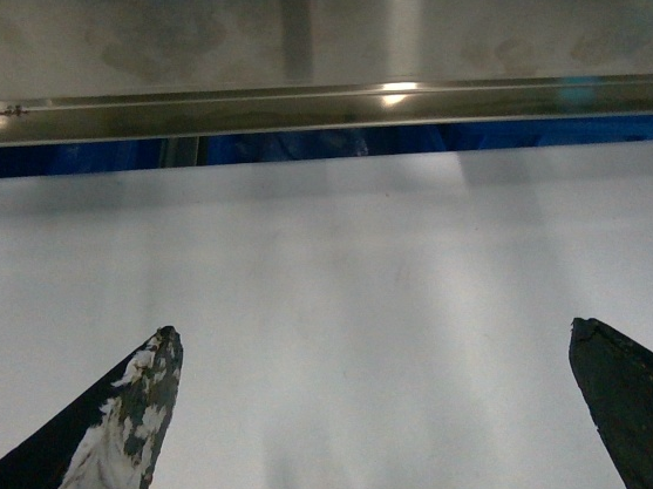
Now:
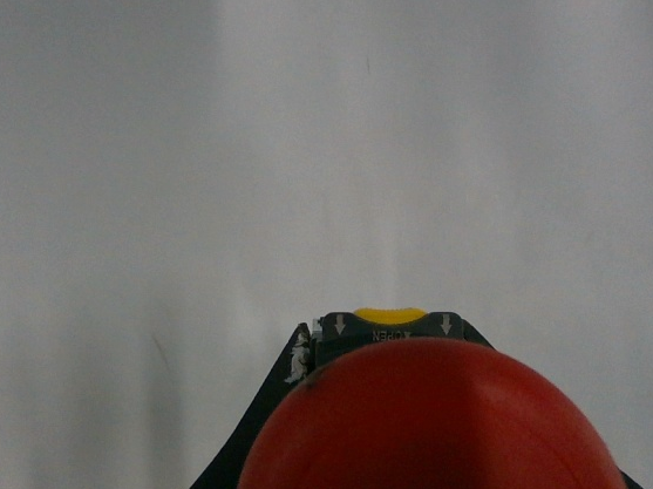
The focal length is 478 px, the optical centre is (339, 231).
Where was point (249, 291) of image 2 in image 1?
out of view
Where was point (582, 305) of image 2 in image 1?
out of view
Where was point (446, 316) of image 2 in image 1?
on the gripper
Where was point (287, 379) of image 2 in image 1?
on the gripper
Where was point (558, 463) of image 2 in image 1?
on the gripper
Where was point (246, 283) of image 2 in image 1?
out of view
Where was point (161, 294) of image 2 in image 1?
out of view
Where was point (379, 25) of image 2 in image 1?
[352, 355]
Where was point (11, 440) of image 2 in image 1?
out of view
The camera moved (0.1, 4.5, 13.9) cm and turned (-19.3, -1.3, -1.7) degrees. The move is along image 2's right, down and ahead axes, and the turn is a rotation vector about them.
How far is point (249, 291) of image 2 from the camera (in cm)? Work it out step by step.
Match in image 1: out of view, so can't triangulate
Depth ≈ 13.9 cm
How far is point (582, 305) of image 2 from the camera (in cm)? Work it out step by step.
Match in image 1: out of view, so can't triangulate
Depth ≈ 14.1 cm
